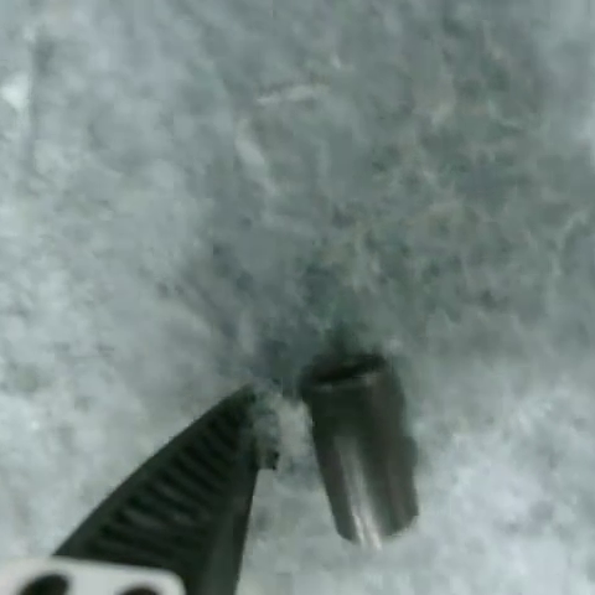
How wide does the short dark metal sleeve located at x=361, y=448 measure?
[1] 1.2cm
[2] 2.2cm
[3] 4.2cm
2
Check the length of the short dark metal sleeve located at x=361, y=448.
[1] 1.9cm
[2] 4.1cm
2
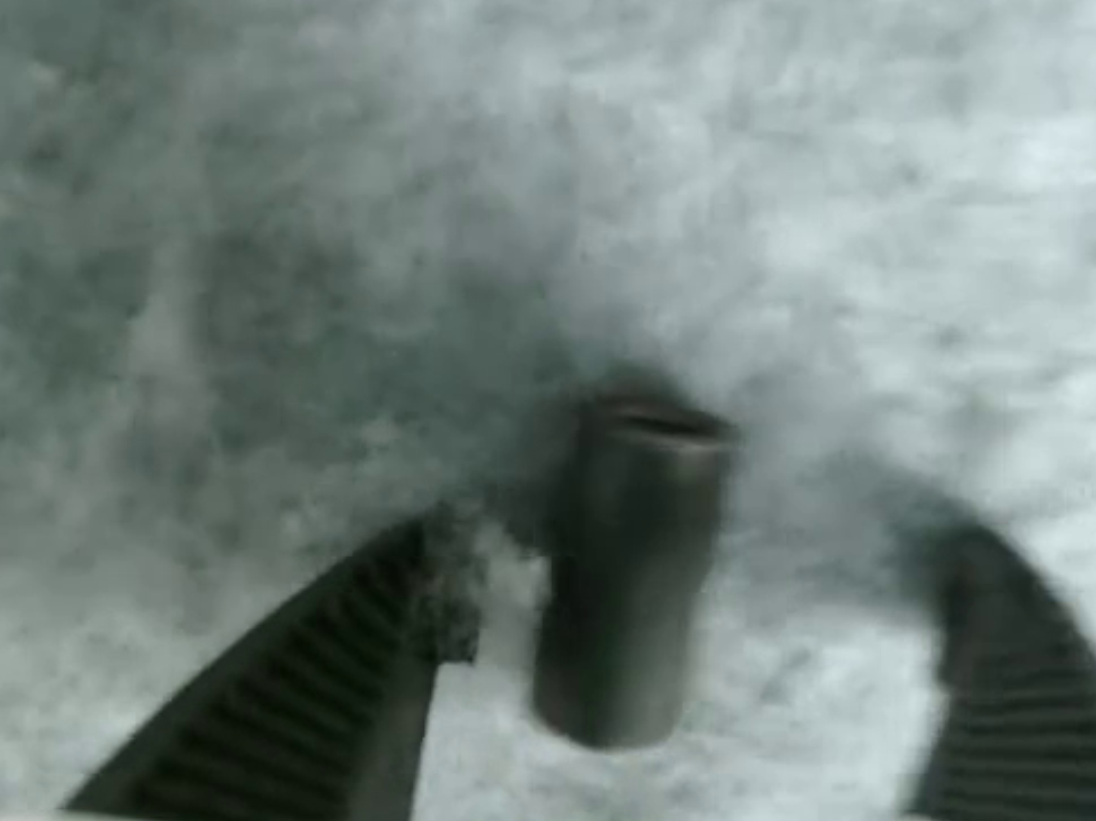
How wide does the dark sleeve located at x=629, y=568 measure, in cm?
1.6cm
Check the length of the dark sleeve located at x=629, y=568.
[1] 6.4cm
[2] 3.7cm
2
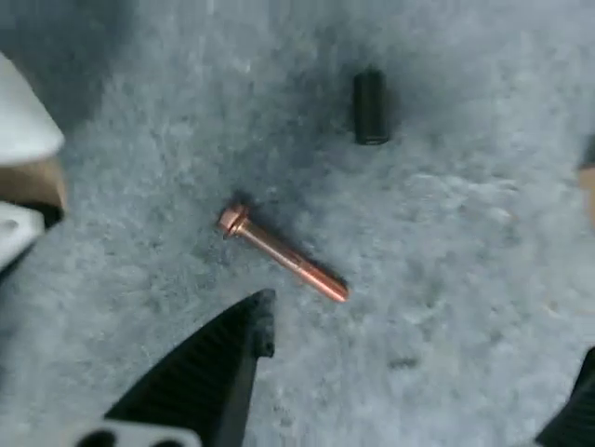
How wide does the black sleeve located at x=369, y=108 measure, in cm?
1.7cm
Check the length of the black sleeve located at x=369, y=108.
[1] 0.8cm
[2] 1.7cm
[3] 3.7cm
[4] 7.9cm
3
